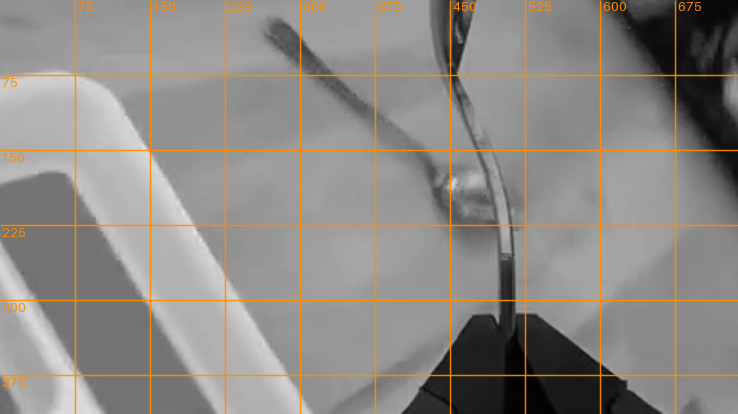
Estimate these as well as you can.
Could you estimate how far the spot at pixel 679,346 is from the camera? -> 16.5 in
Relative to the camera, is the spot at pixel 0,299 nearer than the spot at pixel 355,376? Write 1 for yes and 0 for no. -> 1
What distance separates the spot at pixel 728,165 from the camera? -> 22.5 in
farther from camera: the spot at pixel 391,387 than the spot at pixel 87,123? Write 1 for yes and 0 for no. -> 1
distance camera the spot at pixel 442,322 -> 13.2 in
